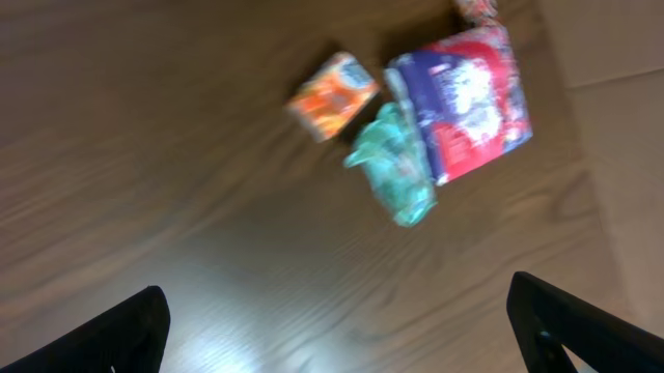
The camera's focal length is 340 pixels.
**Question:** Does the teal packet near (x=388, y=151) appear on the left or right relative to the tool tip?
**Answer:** Right.

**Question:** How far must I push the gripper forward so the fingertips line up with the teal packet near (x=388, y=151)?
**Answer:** 24.8 cm.

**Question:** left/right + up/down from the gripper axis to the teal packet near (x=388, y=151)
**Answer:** Right: 5.7 cm / down: 3.8 cm.

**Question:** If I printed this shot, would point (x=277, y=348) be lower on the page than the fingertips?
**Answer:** Yes.

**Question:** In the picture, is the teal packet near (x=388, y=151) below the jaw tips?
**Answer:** No.

